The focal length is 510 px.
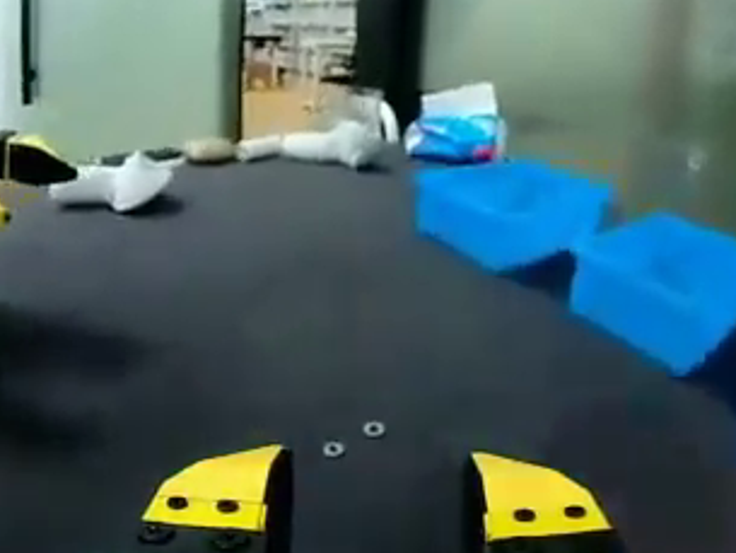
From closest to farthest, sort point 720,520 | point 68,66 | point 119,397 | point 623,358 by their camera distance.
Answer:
point 720,520 < point 119,397 < point 623,358 < point 68,66

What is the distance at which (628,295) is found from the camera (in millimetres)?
310

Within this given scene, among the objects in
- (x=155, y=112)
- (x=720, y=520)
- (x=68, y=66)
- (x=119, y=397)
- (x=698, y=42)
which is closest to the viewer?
(x=720, y=520)

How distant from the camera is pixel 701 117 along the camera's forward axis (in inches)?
18.49

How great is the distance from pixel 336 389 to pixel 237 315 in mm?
95

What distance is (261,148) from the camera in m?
0.66

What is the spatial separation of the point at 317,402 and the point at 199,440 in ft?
0.22

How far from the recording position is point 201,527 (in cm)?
7.7

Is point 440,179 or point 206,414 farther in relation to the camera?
point 440,179

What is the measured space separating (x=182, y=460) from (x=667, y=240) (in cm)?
41.8

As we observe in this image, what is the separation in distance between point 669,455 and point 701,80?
444 mm

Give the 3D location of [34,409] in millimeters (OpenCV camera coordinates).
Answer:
(-176, 76, 225)

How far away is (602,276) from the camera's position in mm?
326

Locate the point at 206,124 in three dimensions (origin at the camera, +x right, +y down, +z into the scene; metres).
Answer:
(-0.577, -0.527, 1.693)

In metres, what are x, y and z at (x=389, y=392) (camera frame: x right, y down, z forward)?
(0.012, 0.063, 0.274)

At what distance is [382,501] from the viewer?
208 mm

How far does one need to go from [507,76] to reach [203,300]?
57.8 centimetres

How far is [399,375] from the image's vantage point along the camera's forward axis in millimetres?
288

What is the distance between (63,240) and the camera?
1.318 ft

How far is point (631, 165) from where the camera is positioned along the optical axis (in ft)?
1.87

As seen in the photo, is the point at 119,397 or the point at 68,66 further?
the point at 68,66

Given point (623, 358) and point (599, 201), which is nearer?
point (623, 358)

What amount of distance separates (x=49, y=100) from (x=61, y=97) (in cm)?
4.5
